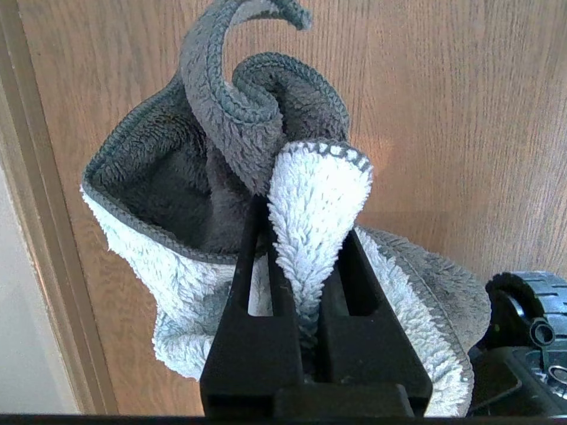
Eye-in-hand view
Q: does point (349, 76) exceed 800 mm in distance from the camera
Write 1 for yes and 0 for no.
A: 0
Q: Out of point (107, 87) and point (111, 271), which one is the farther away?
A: point (111, 271)
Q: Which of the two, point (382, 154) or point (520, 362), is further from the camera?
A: point (382, 154)
